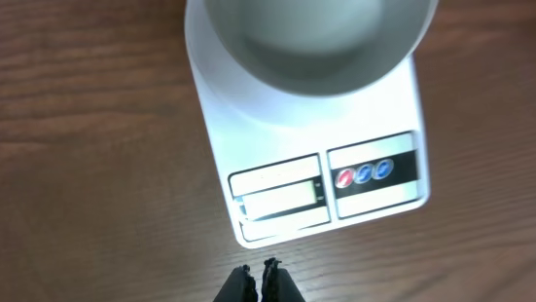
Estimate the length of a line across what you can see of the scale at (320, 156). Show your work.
Real size ≈ 15.3 cm
Edge pixels: (206, 127), (415, 78)
Apparent size = sqrt((415 - 206)^2 + (127 - 78)^2) = 215 px
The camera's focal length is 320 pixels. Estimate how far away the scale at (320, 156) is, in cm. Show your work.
Depth = focal length * real size / apparent size = 320 * 15.3 / 215 = 22.8 cm
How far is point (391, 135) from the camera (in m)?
0.230
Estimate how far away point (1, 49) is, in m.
0.228
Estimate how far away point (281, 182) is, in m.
0.231
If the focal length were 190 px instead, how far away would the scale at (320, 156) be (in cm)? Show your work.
Depth = focal length * real size / apparent size = 190 * 15.3 / 215 = 13.5 cm
